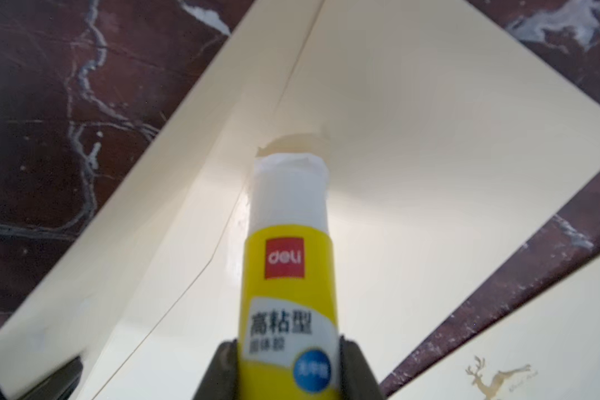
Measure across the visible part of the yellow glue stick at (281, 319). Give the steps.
Physical size ≈ 2.3 cm
Opposite edges: (239, 319), (337, 319)
Size in pixels = 337 - 239 = 98 px
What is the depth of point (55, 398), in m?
0.13
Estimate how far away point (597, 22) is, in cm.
10.3
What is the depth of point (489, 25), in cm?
10.4
